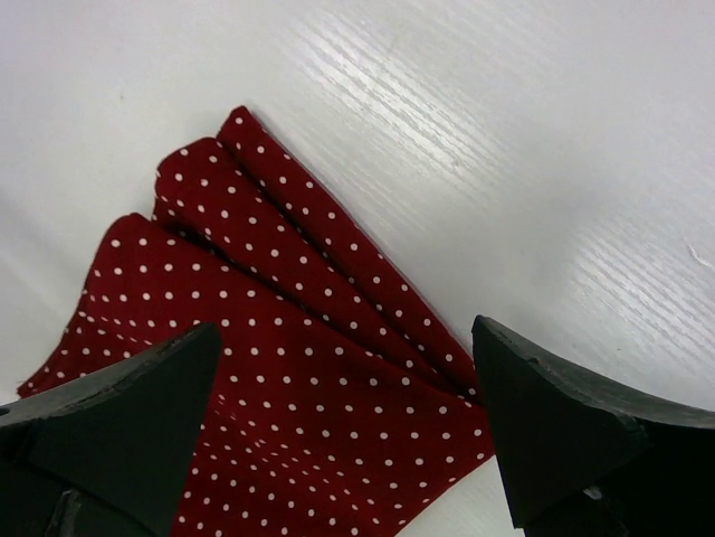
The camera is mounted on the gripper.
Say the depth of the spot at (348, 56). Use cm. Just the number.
19.1
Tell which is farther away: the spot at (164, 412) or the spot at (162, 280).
spot at (162, 280)
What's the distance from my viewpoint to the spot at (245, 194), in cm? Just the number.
19.6
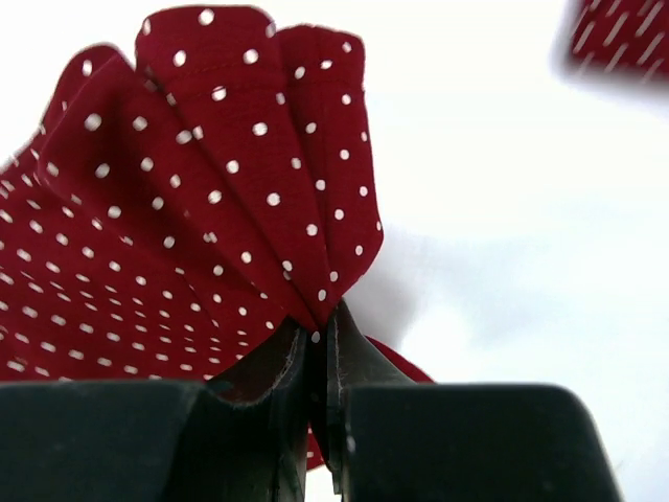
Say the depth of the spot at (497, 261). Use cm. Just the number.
21.8
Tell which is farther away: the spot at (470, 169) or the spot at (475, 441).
spot at (470, 169)
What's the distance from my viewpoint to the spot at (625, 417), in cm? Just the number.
23.8
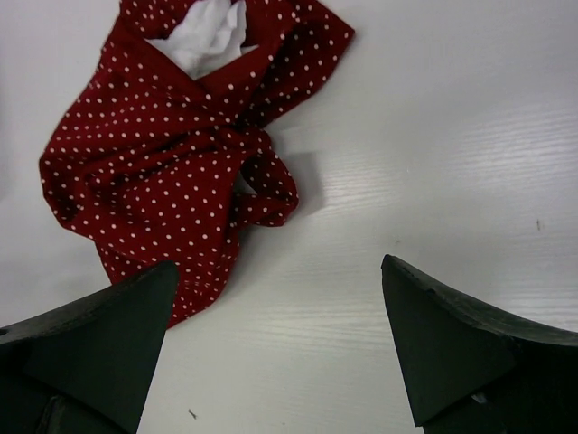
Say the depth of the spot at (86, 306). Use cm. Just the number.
9.3
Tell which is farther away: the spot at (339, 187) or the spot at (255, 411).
spot at (255, 411)
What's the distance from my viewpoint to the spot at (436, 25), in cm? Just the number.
24.5
